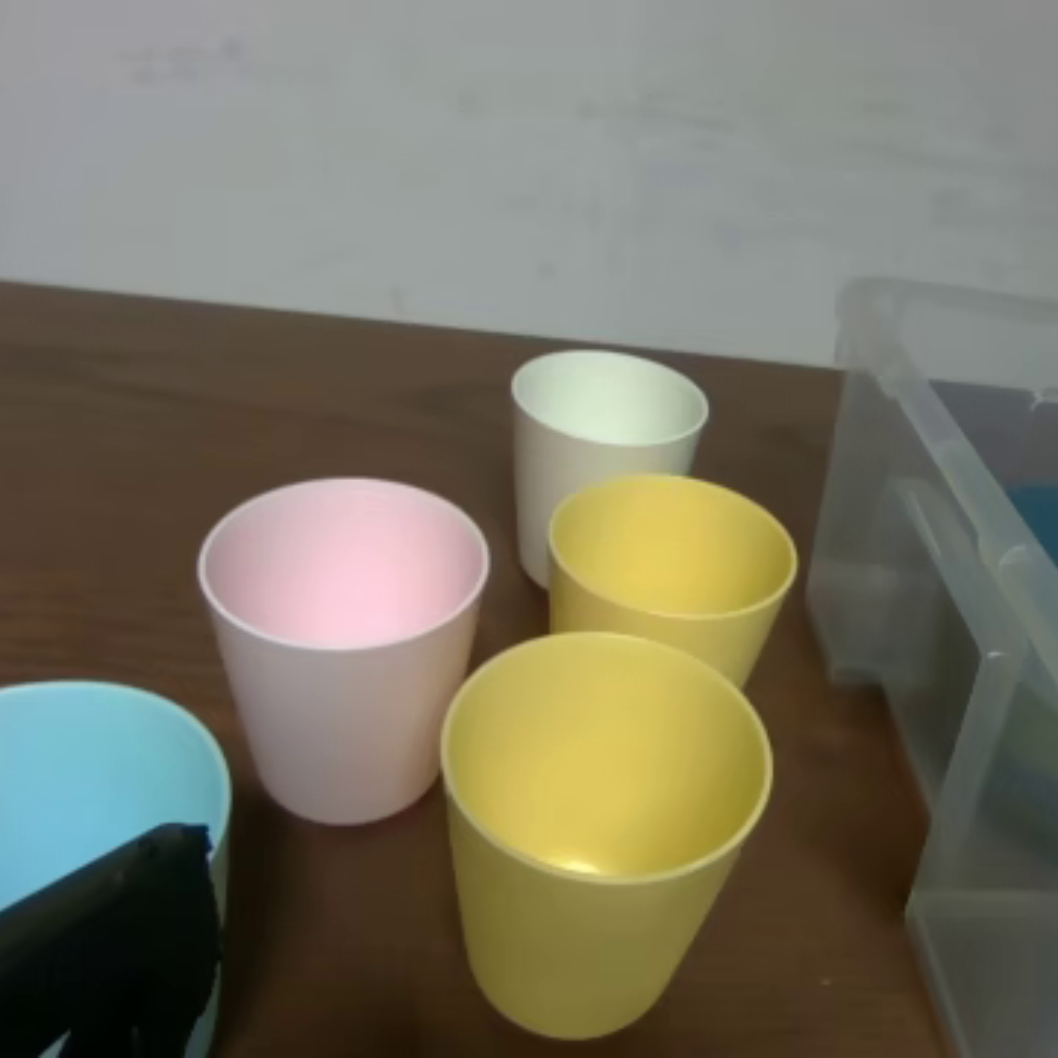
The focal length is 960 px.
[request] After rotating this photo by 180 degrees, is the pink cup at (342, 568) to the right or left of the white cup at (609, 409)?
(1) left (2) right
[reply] (2) right
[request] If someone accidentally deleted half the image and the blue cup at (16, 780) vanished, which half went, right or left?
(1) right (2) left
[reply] (2) left
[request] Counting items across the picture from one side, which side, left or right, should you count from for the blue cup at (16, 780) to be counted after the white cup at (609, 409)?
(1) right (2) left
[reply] (1) right
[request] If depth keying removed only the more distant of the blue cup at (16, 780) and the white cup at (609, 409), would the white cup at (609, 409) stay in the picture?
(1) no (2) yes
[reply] (1) no
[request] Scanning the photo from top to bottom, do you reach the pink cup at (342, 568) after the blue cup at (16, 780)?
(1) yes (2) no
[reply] (2) no
